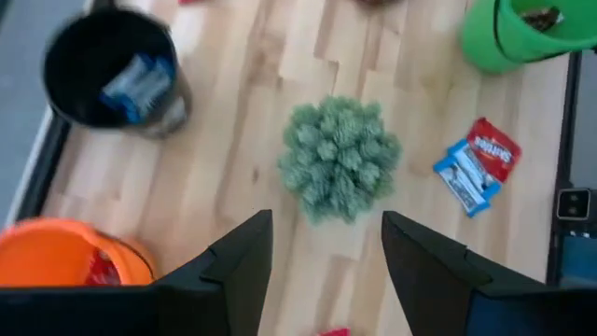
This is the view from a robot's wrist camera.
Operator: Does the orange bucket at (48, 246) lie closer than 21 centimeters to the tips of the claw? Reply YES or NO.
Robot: NO
